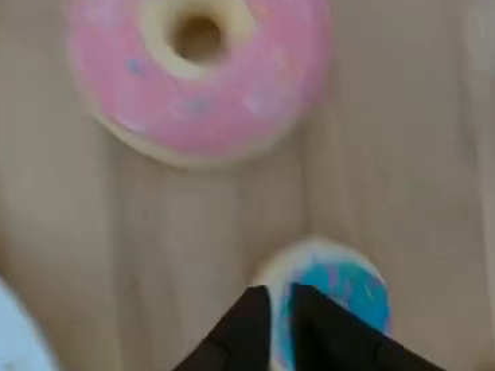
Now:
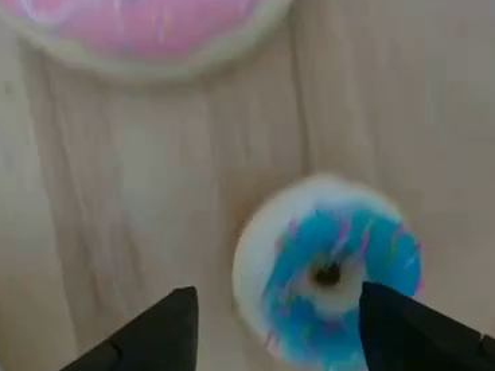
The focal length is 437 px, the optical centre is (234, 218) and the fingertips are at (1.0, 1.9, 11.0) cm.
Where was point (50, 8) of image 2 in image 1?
[139, 120]
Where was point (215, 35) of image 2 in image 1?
[247, 141]
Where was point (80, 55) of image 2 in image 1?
[153, 150]
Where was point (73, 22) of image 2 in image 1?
[154, 129]
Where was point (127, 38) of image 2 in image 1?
[187, 141]
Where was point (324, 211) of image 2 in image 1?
[320, 262]
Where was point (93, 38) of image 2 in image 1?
[166, 140]
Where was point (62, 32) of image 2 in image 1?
[146, 136]
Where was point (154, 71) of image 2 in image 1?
[203, 163]
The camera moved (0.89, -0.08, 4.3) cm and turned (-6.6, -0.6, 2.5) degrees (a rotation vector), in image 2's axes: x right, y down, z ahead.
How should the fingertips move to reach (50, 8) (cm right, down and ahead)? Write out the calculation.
In image 1: (139, 120)
Lens distortion: small
Corrected for the turn = (139, 120) rotated by (6.6, 0.6, -2.5) degrees = (135, 70)
Shift in x = 135 - 50 = 85 px
Pixels from centre = 135 - 234 = -99 px
Depth = (focal length * move right - pixels from centre * move ahead) / shift = (437 * 0.89 - (-99) * 4.3) / 85 = (388.93 - (-425.7)) / 85 = 814.63 / 85 = 9.6 cm
Right of the camera = (x - centre x) * depth / focal length = (50 - 234) * 9.6 / 437 = -4.0 cm
Down from the camera = (y - centre y) * depth / focal length = (8 - 218) * 9.6 / 437 = -4.6 cm
From the fingertips = (right, down, depth) - fingertips = (-4.0, -4.6, 9.6) - (1.0, 1.9, 11.0) = (-5.0, -6.5, -1.4) cm
Between the fingers? no
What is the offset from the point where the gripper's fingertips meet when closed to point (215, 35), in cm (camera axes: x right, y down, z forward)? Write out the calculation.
In image 1: (247, 141)
Lens distortion: small
Corrected for the turn = (247, 141) rotated by (6.6, 0.6, -2.5) degrees = (247, 87)
Shift in y = 87 - 35 = 52 px
Pixels from centre = 87 - 218 = -131 px
Depth = (focal length * move down - pixels from centre * move ahead) / shift = (437 * (-0.08) - (-131) * 4.3) / 52 = (-34.96 - (-563.3)) / 52 = 528.34 / 52 = 10.2 cm
Right of the camera = (x - centre x) * depth / focal length = (215 - 234) * 10.2 / 437 = -0.4 cm
Down from the camera = (y - centre y) * depth / focal length = (35 - 218) * 10.2 / 437 = -4.3 cm
From the fingertips = (right, down, depth) - fingertips = (-0.4, -4.3, 10.2) - (1.0, 1.9, 11.0) = (-1.4, -6.2, -0.8) cm
Between the fingers? no
